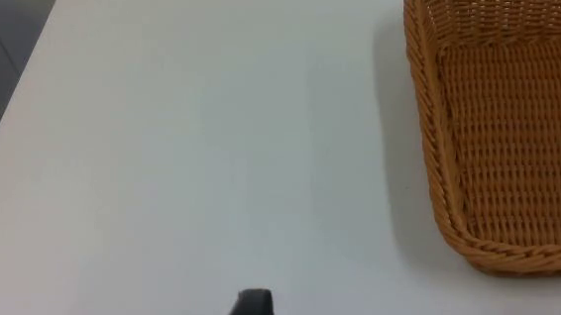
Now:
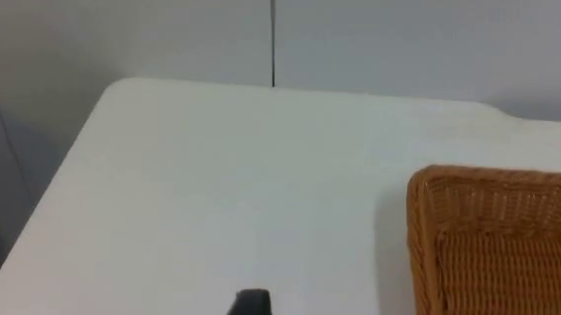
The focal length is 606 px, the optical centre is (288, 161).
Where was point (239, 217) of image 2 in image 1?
[232, 58]
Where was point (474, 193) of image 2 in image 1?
[474, 2]
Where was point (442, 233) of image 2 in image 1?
[443, 49]
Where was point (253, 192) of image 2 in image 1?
[244, 34]
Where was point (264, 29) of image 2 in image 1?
out of view
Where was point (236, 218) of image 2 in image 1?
[229, 59]
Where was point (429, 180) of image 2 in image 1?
out of view
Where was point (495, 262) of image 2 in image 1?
[499, 70]
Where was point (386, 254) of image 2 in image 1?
[386, 76]
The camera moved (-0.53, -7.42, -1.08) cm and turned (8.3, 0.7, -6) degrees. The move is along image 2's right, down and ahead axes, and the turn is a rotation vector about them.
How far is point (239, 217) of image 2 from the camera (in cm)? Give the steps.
Same point in image 1: (232, 58)
Lens distortion: small
Corrected for the turn = (232, 58) rotated by (-8.3, -0.7, 6) degrees = (232, 141)
Parallax in y = 141 - 217 = -76 px
Pixels from centre = 141 - 161 = -20 px
Depth = (focal length * move down - pixels from centre * move ahead) / parallax = (606 * (-7.42) - (-20) * (-1.08)) / (-76) = (-4496.52 - 21.6) / (-76) = -4518.12 / (-76) = 59.4 cm
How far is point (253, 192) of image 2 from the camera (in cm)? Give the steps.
Same point in image 1: (244, 34)
Lens distortion: small
Corrected for the turn = (244, 34) rotated by (-8.3, -0.7, 6) degrees = (246, 119)
Parallax in y = 119 - 192 = -73 px
Pixels from centre = 119 - 161 = -42 px
Depth = (focal length * move down - pixels from centre * move ahead) / parallax = (606 * (-7.42) - (-42) * (-1.08)) / (-73) = (-4496.52 - 45.36) / (-73) = -4541.88 / (-73) = 62.2 cm
